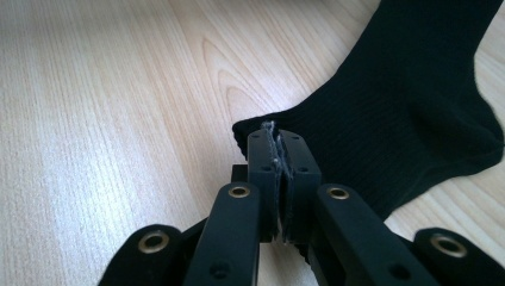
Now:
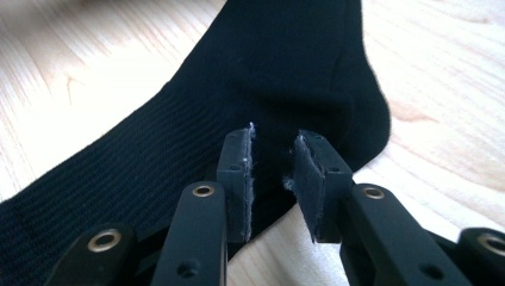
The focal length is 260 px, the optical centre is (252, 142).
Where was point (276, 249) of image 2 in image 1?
hidden
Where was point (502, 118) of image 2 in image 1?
out of view
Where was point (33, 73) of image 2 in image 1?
[177, 27]
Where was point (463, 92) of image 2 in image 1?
out of view
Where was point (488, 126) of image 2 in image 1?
out of view
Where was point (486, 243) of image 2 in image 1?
on the gripper
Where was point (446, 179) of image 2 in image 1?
[486, 201]
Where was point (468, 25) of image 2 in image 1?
out of view
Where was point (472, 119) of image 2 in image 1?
out of view
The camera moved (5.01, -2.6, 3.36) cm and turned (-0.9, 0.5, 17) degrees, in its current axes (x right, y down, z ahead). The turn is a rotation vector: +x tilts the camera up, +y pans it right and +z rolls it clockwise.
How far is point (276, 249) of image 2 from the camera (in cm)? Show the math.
Same point in image 1: hidden, so can't triangulate
Depth by eye ≈ 10.3 cm
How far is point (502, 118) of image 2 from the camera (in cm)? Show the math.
Same point in image 1: out of view, so can't triangulate
Depth by eye ≈ 13.1 cm
